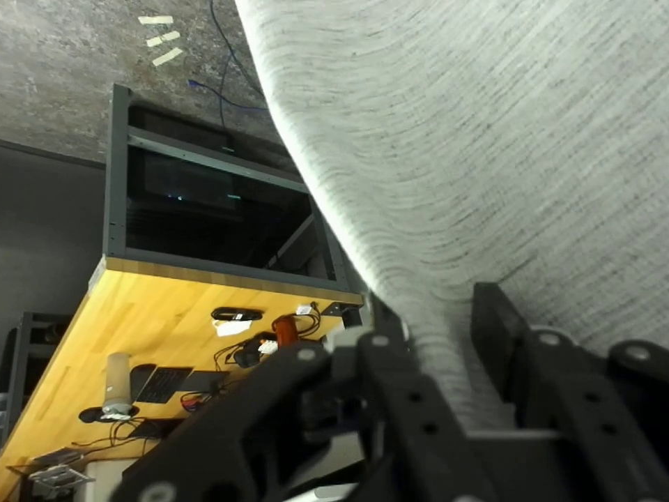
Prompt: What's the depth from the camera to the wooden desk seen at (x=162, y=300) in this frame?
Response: 5.5 ft

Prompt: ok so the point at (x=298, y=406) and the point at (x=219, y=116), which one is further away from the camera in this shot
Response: The point at (x=219, y=116)

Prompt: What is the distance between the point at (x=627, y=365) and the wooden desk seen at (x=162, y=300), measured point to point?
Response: 5.5 ft

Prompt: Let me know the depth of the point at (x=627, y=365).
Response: 0.4 ft

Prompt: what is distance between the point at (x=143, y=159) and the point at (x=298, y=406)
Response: 6.3 ft

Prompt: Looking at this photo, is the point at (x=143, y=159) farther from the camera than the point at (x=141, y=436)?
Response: No

